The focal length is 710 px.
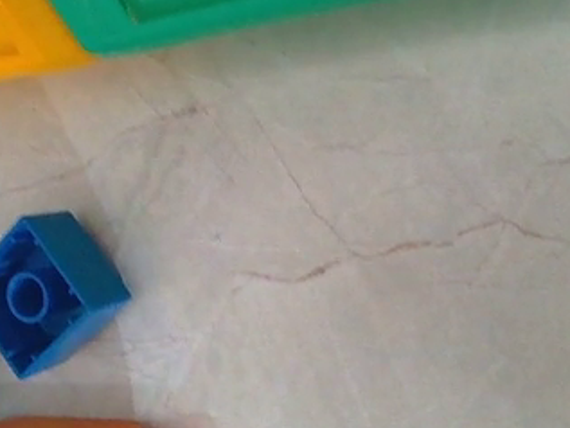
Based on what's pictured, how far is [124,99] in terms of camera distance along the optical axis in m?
0.20

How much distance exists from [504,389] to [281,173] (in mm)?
74

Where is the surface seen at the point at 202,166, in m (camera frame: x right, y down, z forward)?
(-0.022, -0.013, 0.188)

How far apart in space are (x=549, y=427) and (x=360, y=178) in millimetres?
71

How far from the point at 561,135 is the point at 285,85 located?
6.6 cm

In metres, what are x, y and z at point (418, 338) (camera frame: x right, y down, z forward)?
(0.032, 0.030, 0.171)

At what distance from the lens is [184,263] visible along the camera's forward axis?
0.629 ft

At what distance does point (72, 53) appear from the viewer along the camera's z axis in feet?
0.53

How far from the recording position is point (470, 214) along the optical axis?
0.540 ft

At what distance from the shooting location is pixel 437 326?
0.17m

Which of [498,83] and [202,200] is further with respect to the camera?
[202,200]

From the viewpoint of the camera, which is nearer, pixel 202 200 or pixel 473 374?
pixel 473 374

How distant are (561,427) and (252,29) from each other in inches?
4.73

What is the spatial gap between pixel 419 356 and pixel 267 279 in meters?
0.04

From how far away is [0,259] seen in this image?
0.617 feet

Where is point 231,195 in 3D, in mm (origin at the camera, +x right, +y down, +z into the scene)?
(-14, -5, 185)

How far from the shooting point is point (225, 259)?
187 millimetres

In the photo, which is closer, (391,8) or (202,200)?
(391,8)

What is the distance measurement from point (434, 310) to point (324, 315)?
2.7cm

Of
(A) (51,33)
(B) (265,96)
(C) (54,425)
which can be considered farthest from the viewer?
(C) (54,425)

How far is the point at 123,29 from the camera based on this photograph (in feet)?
0.49

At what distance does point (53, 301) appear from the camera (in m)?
0.18

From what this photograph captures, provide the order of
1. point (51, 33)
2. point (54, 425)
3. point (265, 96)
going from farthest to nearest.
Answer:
point (54, 425)
point (265, 96)
point (51, 33)
